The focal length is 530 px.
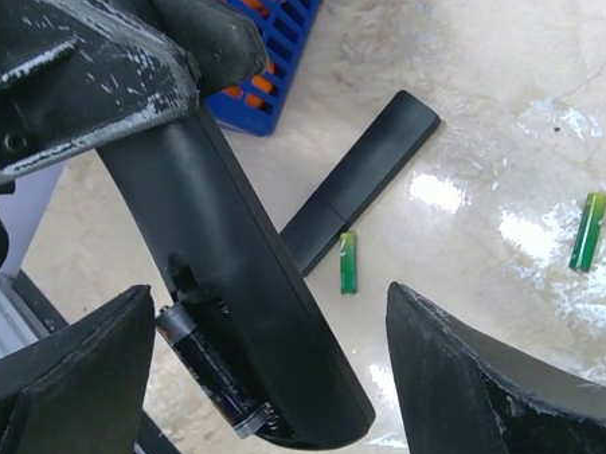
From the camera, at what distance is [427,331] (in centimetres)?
11.0

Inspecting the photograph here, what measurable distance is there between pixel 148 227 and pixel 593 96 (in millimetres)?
281

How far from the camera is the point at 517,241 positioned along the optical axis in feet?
1.048

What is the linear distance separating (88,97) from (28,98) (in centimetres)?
2.9

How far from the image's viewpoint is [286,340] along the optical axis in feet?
0.451

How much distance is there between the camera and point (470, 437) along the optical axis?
0.282ft

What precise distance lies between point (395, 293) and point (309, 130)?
0.296 meters

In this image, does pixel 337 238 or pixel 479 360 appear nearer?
pixel 479 360

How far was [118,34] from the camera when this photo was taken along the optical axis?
107 millimetres

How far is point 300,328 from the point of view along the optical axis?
0.454 ft

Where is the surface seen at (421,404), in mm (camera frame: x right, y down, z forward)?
(25, 38, 114)

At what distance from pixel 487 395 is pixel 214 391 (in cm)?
8.6

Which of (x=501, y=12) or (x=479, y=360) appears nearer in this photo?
(x=479, y=360)

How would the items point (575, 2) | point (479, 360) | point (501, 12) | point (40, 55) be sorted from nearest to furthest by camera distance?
point (479, 360), point (40, 55), point (575, 2), point (501, 12)

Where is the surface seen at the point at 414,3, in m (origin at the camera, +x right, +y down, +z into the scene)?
(0.082, -0.165, 0.393)

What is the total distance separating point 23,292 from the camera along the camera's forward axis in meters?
0.609

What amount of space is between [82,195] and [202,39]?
1.645ft

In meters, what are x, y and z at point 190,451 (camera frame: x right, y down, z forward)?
(-0.091, 0.181, 0.418)

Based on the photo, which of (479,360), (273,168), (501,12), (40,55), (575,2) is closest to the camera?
(479,360)

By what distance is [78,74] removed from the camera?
0.401ft

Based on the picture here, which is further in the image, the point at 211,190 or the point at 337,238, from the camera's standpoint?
the point at 337,238

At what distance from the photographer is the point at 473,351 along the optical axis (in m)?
0.096

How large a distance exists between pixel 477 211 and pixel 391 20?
16.5 cm
